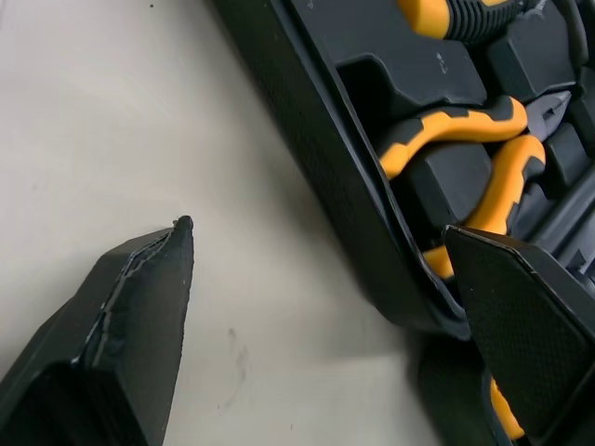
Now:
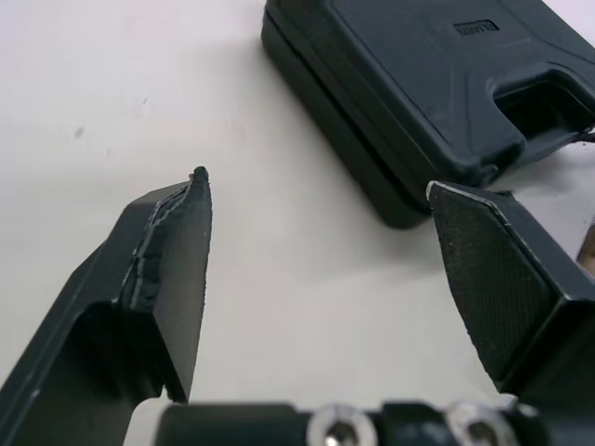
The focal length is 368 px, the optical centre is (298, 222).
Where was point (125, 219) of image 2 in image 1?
on the gripper
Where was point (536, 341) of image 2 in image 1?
on the gripper
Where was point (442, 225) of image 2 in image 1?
on the gripper
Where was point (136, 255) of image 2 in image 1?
on the gripper
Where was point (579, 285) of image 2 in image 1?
on the gripper
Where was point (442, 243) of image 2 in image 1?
on the gripper
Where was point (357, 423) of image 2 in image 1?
moved
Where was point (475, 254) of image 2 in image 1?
on the gripper
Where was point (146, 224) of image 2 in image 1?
on the gripper
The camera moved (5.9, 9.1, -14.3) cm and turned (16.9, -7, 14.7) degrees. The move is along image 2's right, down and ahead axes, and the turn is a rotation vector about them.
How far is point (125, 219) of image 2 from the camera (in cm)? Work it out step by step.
Match in image 1: it moves with the camera, so can't triangulate
Estimated depth ≈ 6.6 cm
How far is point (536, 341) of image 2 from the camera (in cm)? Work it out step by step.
Match in image 1: it moves with the camera, so can't triangulate
Estimated depth ≈ 6.0 cm
